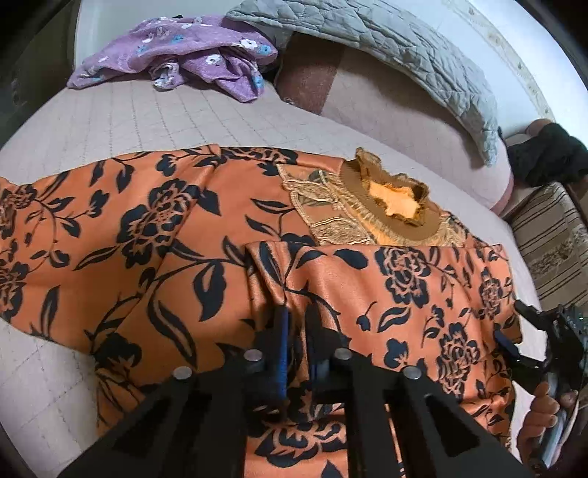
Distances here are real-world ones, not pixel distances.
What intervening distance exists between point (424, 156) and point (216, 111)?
1.349 ft

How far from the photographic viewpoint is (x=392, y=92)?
307 mm

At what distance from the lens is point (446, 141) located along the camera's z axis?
1.166 ft

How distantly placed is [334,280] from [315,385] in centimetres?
8.6

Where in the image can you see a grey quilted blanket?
[386, 40]

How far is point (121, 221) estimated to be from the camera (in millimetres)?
116

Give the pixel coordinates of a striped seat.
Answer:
(551, 239)

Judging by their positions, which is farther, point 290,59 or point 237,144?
point 290,59

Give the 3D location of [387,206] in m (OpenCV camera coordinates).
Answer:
(0.100, -0.047, 0.219)

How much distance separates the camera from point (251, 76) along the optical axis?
247 mm

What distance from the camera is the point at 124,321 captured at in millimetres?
81

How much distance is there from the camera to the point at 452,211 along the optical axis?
321 millimetres

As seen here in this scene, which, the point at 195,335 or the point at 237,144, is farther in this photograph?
the point at 237,144

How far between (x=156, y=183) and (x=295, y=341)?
144mm

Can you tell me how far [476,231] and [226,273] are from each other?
0.450 meters

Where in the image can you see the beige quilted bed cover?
(110,118)

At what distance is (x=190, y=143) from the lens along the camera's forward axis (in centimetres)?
18.2

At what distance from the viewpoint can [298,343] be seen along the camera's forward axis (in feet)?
0.376

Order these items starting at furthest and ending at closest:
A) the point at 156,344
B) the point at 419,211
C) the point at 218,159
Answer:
1. the point at 419,211
2. the point at 218,159
3. the point at 156,344

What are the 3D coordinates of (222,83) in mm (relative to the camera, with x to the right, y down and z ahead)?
(-98, -232, 238)

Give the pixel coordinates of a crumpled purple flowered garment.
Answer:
[184, 55]
